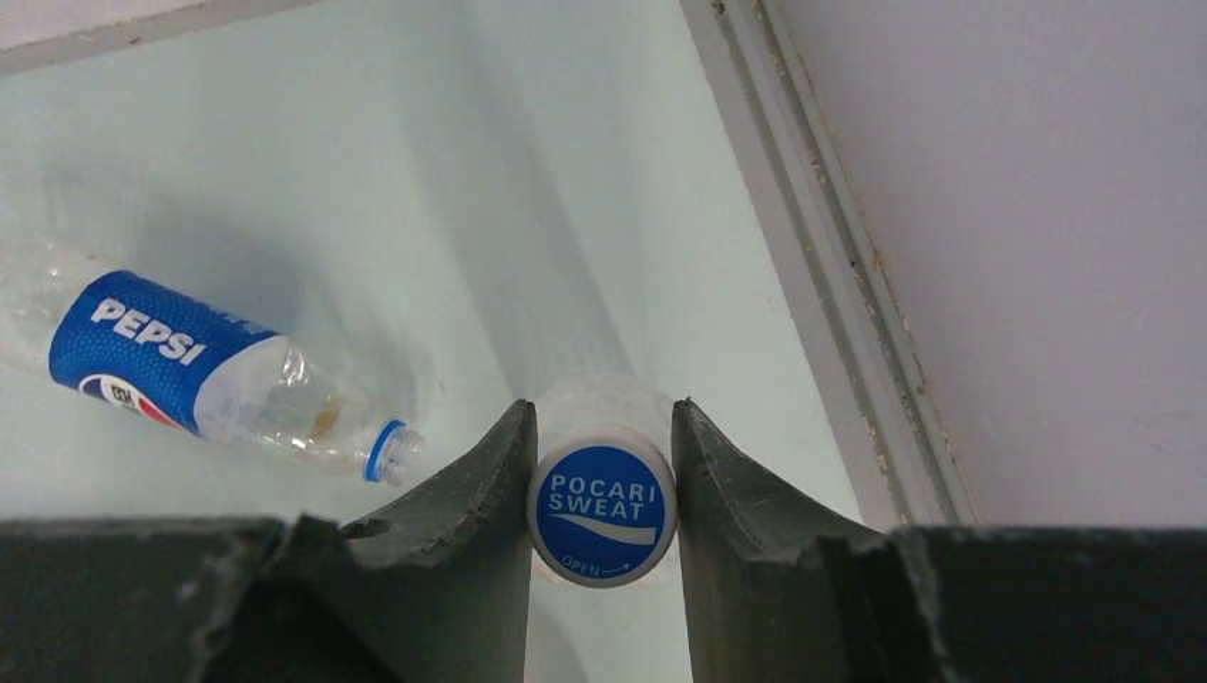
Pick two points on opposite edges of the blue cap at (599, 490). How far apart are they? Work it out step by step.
Actual size ≈ 2.9 cm
Opposite edges: (593, 428), (609, 587)
Apparent size = √((609 - 593)² + (587 - 428)²) = 160 px
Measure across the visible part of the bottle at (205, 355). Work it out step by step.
Actual size ≈ 5.6 cm
Opposite edges: (178, 428), (222, 312)
Apparent size = √((222 - 178)² + (428 - 312)²) = 124 px
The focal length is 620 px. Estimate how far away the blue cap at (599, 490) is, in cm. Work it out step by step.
Distance = focal length · actual size / apparent size = 620 · 2.9 / 160 = 11.2 cm
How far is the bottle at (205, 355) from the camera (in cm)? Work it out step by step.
Distance = focal length · actual size / apparent size = 620 · 5.6 / 124 = 28.0 cm
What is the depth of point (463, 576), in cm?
7.3
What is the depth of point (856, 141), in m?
0.36
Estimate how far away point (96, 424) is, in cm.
31.8
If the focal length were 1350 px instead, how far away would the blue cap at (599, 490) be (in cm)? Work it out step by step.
Distance = focal length · actual size / apparent size = 1350 · 2.9 / 160 = 24.5 cm
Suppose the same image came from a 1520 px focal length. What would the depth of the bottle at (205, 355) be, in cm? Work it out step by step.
Distance = focal length · actual size / apparent size = 1520 · 5.6 / 124 = 68.6 cm
